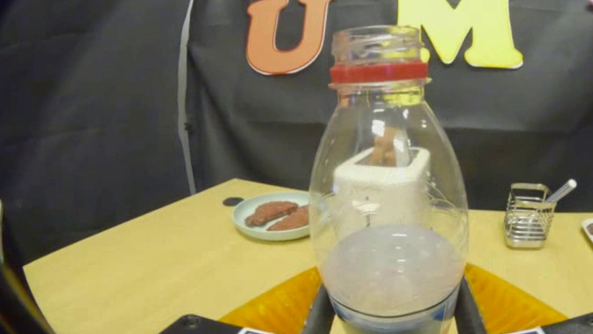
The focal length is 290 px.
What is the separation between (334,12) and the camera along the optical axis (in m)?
0.718

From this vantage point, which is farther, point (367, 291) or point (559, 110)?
point (559, 110)

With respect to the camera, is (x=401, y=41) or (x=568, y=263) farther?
(x=568, y=263)

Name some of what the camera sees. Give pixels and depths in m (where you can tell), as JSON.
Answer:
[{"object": "clear bottle", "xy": [389, 216]}, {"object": "food-laden wooden table", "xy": [155, 260]}, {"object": "black cloth wall", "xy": [569, 119], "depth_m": 0.424}]

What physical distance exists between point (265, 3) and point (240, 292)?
0.960 metres

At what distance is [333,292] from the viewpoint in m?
0.104

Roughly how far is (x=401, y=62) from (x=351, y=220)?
59 mm

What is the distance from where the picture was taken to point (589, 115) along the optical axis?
391mm

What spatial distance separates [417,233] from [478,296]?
0.169ft

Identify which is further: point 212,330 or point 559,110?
point 559,110

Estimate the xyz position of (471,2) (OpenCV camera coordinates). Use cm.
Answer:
(40.1, -48.9, 51.5)

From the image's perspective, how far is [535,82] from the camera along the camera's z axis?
0.459m

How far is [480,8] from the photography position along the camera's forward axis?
0.506 m

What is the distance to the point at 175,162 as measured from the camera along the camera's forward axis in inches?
41.66

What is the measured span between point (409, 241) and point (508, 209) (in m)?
0.453

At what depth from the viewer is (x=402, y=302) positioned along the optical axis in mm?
89

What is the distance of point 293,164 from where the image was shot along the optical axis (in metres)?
0.836

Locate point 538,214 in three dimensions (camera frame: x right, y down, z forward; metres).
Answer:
(0.376, 0.096, 0.335)
